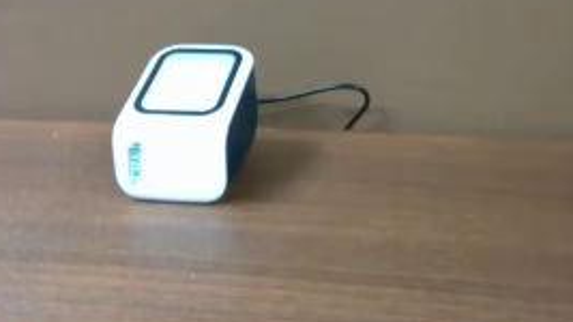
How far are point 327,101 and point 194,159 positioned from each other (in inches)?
6.67

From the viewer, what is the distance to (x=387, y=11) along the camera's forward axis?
58.9cm

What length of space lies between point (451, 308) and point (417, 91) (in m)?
0.26

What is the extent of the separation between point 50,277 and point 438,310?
0.807ft

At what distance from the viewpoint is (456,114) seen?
61.2 cm

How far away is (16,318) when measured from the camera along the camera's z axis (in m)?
0.43

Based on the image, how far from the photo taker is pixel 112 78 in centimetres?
69.1

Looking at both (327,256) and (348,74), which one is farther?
(348,74)

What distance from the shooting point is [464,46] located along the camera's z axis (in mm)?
583

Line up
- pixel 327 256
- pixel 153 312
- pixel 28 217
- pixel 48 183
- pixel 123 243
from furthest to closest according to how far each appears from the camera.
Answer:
pixel 48 183
pixel 28 217
pixel 123 243
pixel 327 256
pixel 153 312

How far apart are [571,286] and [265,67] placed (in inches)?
13.64

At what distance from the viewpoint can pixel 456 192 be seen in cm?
51.7

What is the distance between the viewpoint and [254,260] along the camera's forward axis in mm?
460

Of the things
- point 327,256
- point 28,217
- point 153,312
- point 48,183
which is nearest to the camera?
point 153,312

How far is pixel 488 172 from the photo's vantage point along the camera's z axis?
541 millimetres

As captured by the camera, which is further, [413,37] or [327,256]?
[413,37]

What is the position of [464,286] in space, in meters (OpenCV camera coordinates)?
(0.109, 0.076, 0.413)

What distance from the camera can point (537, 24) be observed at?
1.829ft

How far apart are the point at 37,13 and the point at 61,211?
23.2 centimetres

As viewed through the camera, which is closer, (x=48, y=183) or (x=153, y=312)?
(x=153, y=312)

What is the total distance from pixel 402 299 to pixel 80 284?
202 millimetres

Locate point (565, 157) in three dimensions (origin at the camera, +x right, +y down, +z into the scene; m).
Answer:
(0.232, -0.002, 0.553)

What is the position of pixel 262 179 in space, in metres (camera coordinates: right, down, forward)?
(-0.016, 0.015, 0.563)
